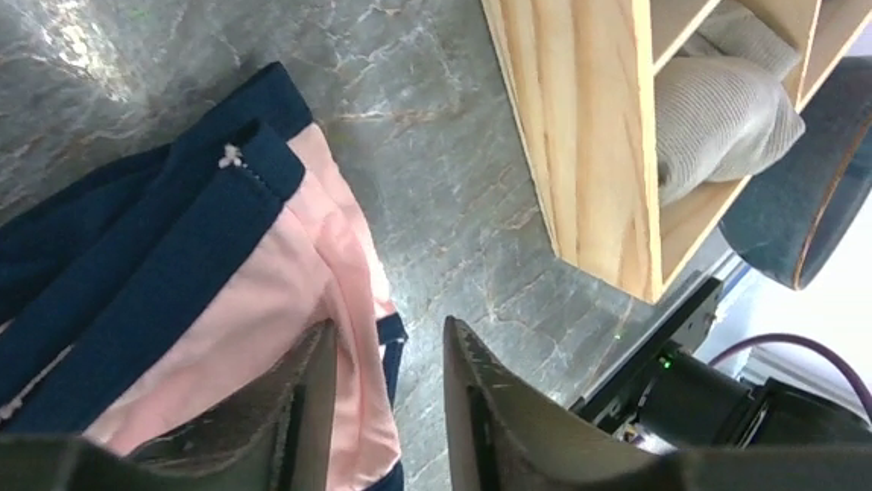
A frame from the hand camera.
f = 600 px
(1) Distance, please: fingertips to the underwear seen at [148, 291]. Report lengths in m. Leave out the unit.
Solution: 0.060
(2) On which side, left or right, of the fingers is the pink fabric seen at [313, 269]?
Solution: left
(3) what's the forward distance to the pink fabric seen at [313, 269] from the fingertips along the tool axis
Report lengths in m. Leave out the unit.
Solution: 0.009
